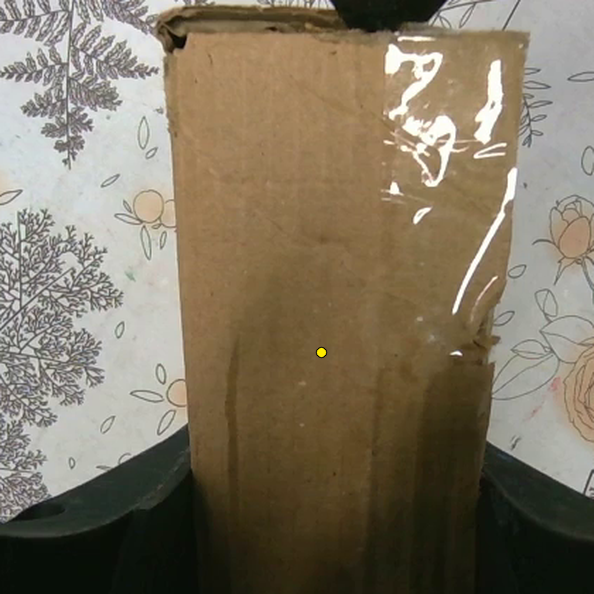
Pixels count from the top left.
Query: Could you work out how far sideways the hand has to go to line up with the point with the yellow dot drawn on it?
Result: Left 1mm
